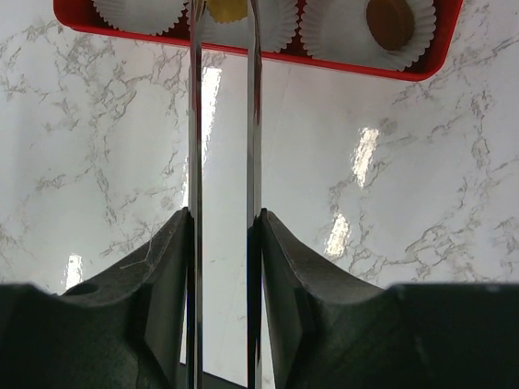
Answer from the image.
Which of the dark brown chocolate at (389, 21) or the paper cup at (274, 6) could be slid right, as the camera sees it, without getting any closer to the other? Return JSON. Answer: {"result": "the dark brown chocolate"}
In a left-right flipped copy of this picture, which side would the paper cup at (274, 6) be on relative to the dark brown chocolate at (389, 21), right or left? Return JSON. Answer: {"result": "right"}
